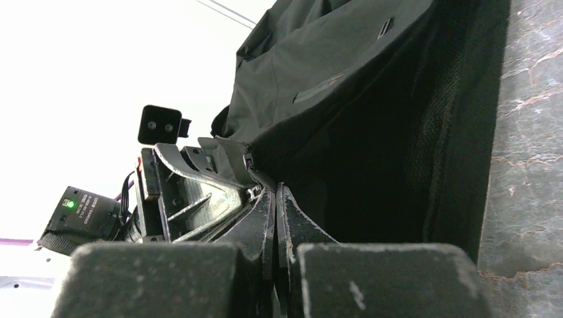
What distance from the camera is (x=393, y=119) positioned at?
0.231 meters

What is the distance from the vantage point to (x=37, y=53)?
0.727 m

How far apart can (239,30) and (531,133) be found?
917 mm

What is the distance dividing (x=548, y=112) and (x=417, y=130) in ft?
0.244

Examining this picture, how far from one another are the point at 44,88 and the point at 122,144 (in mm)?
228

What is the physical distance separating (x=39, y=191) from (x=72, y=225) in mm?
634

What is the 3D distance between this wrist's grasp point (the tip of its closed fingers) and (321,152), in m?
0.090

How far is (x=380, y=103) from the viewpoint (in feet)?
0.769

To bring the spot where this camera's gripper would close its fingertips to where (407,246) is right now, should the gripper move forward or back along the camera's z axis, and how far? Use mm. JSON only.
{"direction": "back", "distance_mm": 115}

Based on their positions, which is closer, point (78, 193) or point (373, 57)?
point (373, 57)

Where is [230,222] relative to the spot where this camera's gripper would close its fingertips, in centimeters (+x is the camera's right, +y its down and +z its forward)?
(-3.5, 2.9, 6.0)

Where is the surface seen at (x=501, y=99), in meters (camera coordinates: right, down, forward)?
(0.131, -0.036, 0.168)

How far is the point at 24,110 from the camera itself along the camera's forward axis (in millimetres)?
721

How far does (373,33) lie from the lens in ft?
0.946

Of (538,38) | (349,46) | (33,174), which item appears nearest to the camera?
(538,38)

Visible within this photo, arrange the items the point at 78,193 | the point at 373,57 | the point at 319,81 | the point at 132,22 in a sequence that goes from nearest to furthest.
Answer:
1. the point at 373,57
2. the point at 78,193
3. the point at 319,81
4. the point at 132,22

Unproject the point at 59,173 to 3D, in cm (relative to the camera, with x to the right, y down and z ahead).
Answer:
(-58.4, 3.7, 75.3)

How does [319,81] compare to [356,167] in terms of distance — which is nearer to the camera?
[356,167]

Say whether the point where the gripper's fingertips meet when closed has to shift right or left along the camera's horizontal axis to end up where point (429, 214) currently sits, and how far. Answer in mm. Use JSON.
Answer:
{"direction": "right", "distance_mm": 97}

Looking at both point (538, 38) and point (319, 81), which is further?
point (319, 81)

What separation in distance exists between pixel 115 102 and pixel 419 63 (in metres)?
0.813

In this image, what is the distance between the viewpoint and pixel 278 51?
0.437m

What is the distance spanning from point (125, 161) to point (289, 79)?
0.612 m

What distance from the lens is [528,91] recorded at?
15.6 centimetres

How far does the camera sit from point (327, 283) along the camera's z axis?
0.103 feet

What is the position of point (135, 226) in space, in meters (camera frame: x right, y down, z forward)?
(-0.138, 0.064, 0.272)

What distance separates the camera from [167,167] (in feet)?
0.855
